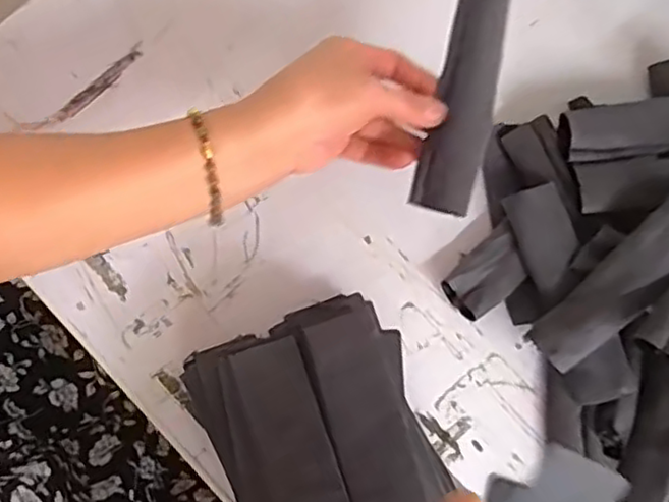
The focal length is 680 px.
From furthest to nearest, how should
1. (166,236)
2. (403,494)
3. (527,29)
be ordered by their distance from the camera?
(527,29), (166,236), (403,494)

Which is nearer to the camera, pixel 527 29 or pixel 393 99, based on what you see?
pixel 393 99

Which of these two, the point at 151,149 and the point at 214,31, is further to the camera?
the point at 214,31

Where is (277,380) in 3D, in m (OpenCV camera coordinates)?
(-0.038, 0.082, 0.429)

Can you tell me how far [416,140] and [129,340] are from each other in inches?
9.43

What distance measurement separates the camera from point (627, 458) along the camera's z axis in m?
0.475

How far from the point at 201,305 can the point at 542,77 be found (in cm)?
31.2

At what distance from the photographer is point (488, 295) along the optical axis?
1.645 feet

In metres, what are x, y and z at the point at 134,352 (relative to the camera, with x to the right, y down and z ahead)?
(-0.142, 0.072, 0.466)

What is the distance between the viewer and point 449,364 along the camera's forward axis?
0.500 metres

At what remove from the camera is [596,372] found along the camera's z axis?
1.608 feet

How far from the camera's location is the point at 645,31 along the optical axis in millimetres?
574

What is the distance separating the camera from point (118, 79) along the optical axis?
504 mm

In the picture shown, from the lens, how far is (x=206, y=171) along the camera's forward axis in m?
0.378

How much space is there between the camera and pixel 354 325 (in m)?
0.435

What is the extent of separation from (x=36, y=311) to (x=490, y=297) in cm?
37.7

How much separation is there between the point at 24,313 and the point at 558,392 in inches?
16.94

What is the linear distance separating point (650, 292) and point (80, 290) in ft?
1.255

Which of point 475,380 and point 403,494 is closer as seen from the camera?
point 403,494

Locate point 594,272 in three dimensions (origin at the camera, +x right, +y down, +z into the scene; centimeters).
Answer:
(17.0, 1.5, 48.5)

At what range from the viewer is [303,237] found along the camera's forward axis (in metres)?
0.504

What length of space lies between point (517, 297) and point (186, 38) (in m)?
0.314

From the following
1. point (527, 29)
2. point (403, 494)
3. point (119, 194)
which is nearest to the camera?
point (119, 194)
